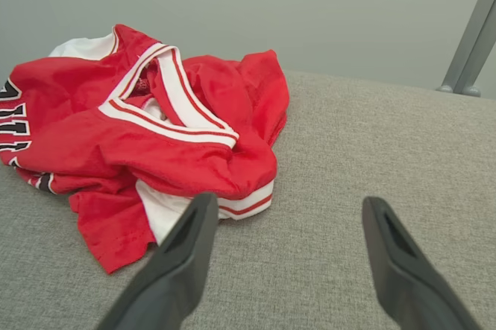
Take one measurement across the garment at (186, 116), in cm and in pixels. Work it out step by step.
Real span ~ 21.7 cm
Edges: (27, 182), (284, 77)
Apparent span = sqrt((284 - 27)**2 + (182 - 77)**2) = 278 px
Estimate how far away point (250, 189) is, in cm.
21.5
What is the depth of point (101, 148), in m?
0.210
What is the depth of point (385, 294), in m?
0.089
